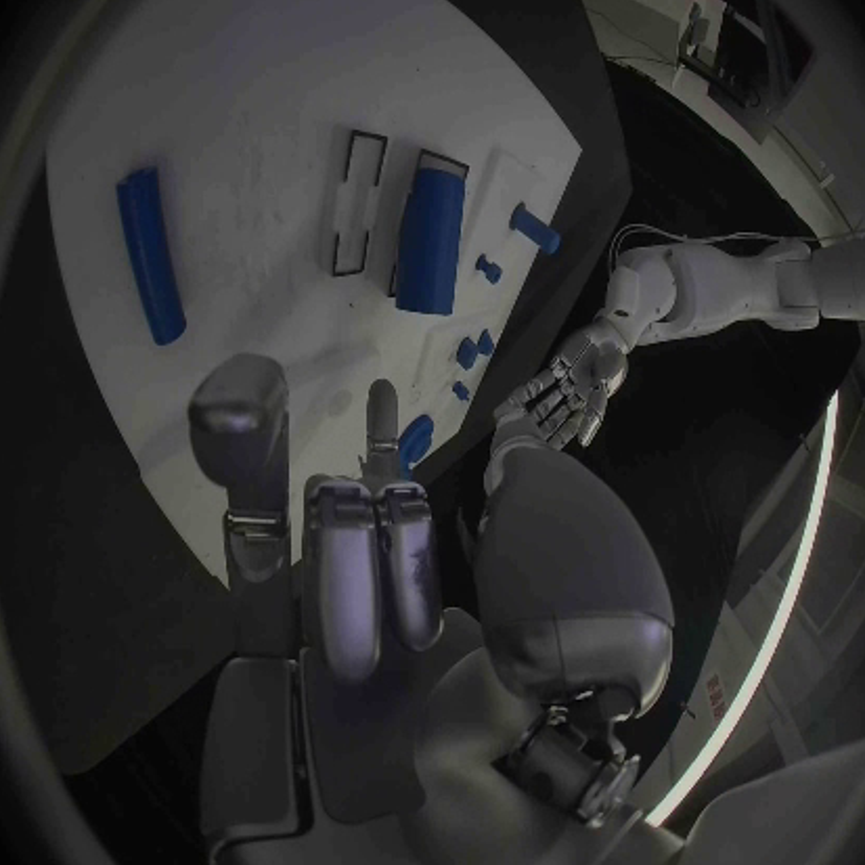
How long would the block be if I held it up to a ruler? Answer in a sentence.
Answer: The estimated length of the block is 6.9 cm.
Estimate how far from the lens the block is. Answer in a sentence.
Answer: From where the picture was taken, the block is about 12.5 cm away.
